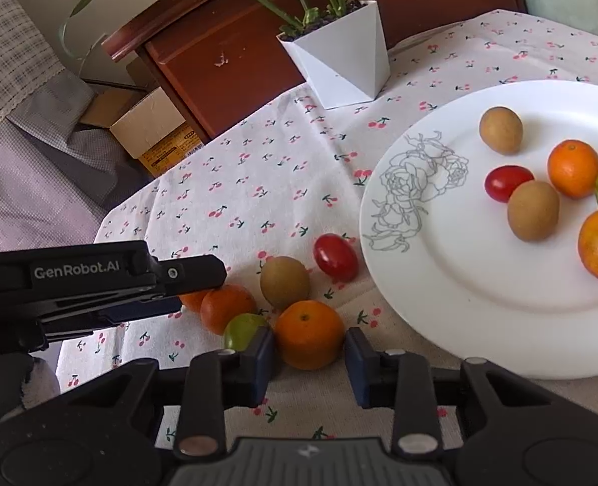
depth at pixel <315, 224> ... 23 centimetres
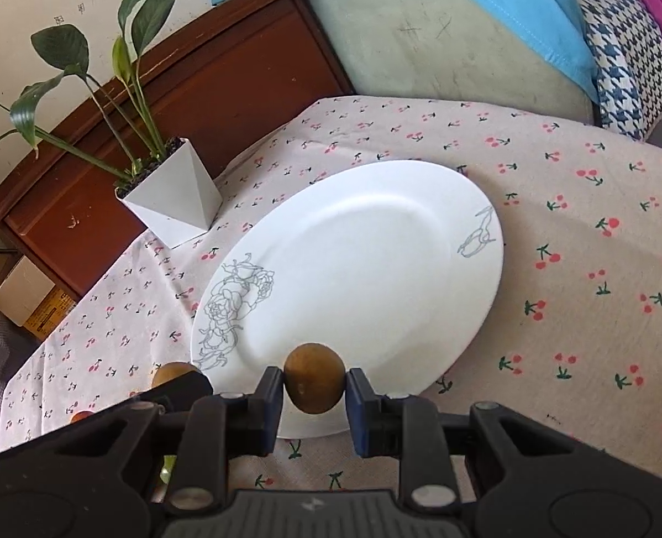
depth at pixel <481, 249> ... 20 centimetres
